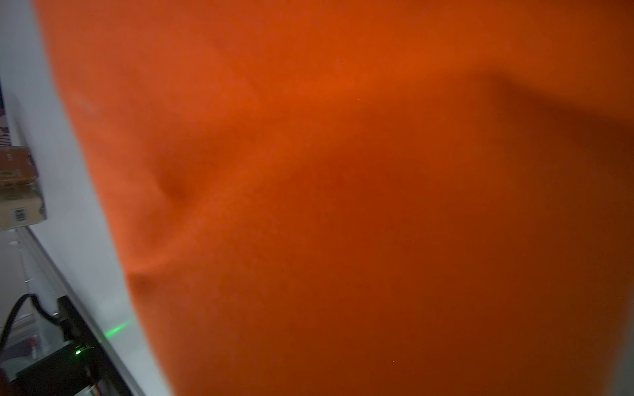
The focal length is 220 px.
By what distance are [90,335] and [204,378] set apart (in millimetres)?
271

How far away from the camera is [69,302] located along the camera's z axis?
0.32m

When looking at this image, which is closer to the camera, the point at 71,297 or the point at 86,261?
the point at 86,261

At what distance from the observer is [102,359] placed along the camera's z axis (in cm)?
29.7

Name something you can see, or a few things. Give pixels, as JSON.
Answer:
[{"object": "orange shorts", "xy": [342, 206]}]

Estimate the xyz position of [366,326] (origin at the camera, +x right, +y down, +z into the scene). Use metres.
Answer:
(0.024, 0.058, 0.105)

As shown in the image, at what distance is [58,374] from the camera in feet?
0.95

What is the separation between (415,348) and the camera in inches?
3.81

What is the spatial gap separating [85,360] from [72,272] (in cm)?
11.0

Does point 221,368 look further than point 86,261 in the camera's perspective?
No

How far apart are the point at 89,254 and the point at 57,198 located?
0.256 ft

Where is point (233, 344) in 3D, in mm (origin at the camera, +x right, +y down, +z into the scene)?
(-56, 92, 149)

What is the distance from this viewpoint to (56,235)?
301mm

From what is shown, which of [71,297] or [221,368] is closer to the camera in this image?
[221,368]

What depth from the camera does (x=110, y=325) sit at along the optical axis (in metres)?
0.27

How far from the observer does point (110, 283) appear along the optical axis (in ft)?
0.79

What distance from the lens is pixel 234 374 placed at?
0.204 ft

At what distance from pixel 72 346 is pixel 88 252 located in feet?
0.52
